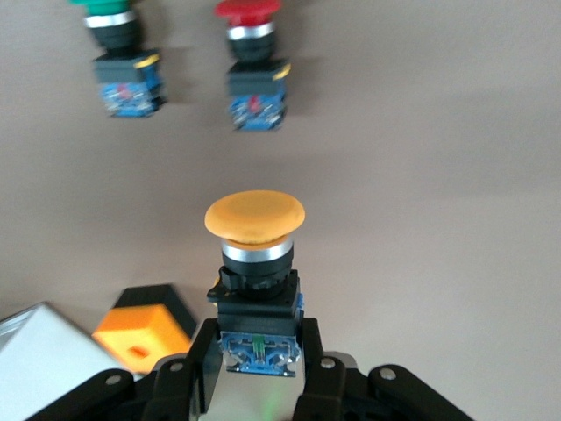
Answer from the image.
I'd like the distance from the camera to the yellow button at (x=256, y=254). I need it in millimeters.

roughly 130 mm

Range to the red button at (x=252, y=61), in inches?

roughly 8.5 in

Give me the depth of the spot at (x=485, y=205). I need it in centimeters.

roughly 27.8 cm

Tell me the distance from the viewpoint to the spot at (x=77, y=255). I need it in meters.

roughly 0.393 m

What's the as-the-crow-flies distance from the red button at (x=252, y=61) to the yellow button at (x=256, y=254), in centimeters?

roughly 14.2 cm

